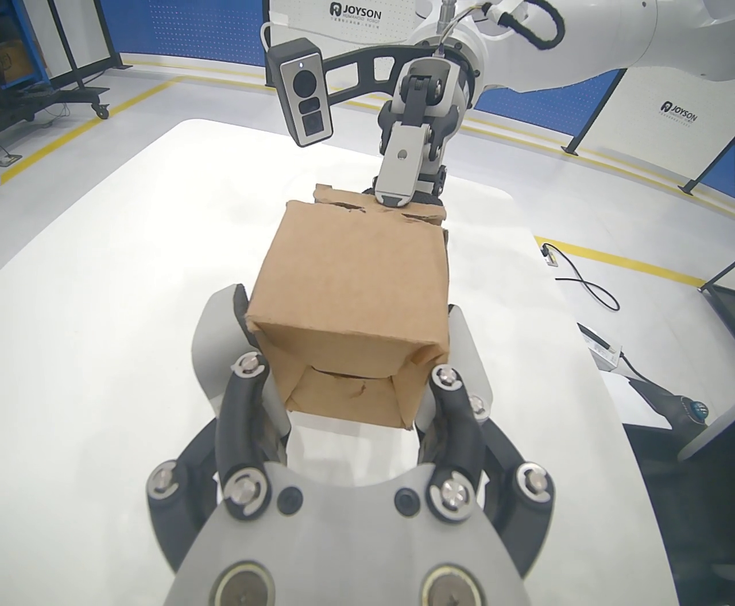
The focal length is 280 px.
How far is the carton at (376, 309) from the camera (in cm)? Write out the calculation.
Physical size ≈ 7.0 cm
Opposite edges: (254, 287), (448, 323)
Size in the image = sqrt((448 - 254)^2 + (323 - 287)^2) = 197 px
Distance from the camera = focal length * physical size / size in the image = 280 * 7.0 / 197 = 9.9 cm
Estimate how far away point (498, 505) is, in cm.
6.9
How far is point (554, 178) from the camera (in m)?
2.115
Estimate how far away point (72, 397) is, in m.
0.176
